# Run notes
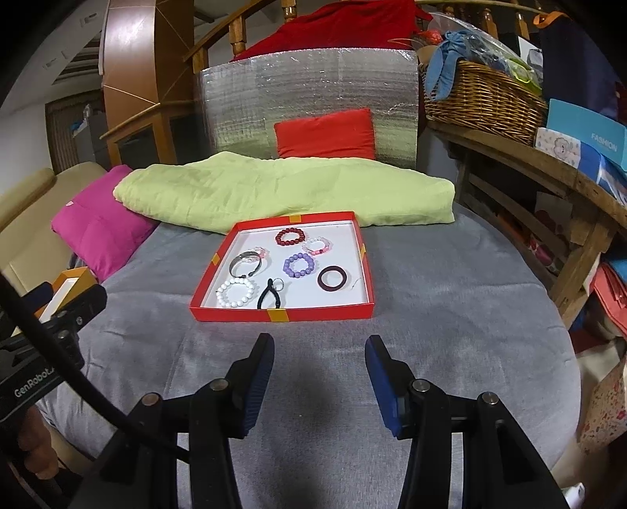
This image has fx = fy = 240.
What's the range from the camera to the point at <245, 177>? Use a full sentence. In this image, the depth of the point at <245, 177> is roughly 57.9 cm.
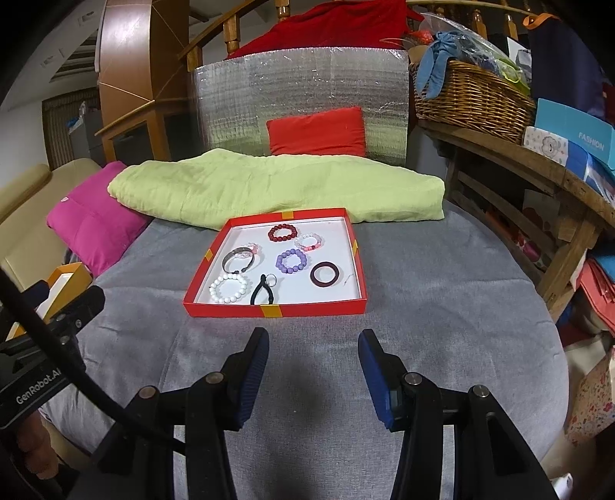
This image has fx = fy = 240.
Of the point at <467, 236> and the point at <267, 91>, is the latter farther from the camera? Yes
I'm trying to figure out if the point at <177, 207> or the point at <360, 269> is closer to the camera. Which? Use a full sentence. The nearer to the camera, of the point at <177, 207> and the point at <360, 269>, is the point at <360, 269>.
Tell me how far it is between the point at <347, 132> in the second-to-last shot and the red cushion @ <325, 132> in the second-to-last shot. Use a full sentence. The point at <347, 132> in the second-to-last shot and the red cushion @ <325, 132> in the second-to-last shot are 9.2 cm apart.
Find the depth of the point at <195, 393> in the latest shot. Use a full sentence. Measured from the camera, the point at <195, 393> in the latest shot is 6.5 cm away.
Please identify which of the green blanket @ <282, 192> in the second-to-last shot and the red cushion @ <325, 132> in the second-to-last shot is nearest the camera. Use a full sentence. Measured from the camera, the closer of the green blanket @ <282, 192> in the second-to-last shot and the red cushion @ <325, 132> in the second-to-last shot is the green blanket.
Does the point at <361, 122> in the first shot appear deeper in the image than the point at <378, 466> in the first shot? Yes
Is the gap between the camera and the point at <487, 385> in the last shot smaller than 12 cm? No
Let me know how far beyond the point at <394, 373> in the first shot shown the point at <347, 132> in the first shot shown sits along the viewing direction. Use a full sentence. Along the optical axis, the point at <347, 132> in the first shot shown is offset behind the point at <394, 373> in the first shot shown by 75.4 cm.
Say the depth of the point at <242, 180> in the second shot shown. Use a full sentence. The point at <242, 180> in the second shot shown is at a depth of 55.4 cm.
